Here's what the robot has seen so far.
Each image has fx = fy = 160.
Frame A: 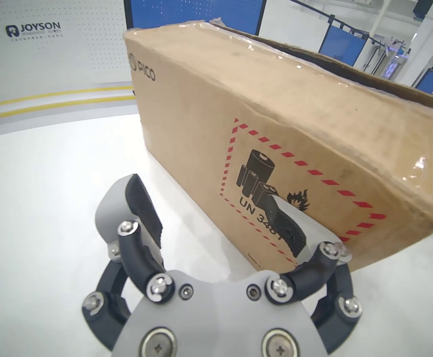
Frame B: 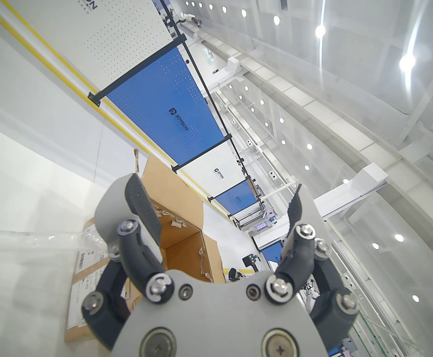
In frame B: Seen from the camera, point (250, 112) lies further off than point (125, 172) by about 339 in.
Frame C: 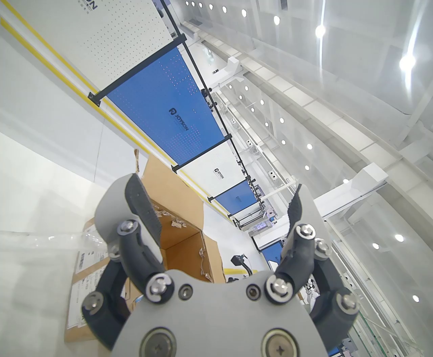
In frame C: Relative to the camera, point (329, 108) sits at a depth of 285 in.
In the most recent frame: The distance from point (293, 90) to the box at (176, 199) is 381 in.
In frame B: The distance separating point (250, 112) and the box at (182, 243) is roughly 425 in.
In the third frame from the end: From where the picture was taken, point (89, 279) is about 6 in away.
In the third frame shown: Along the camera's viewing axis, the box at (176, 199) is 19 in out.
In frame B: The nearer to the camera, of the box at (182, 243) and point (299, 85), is the box at (182, 243).
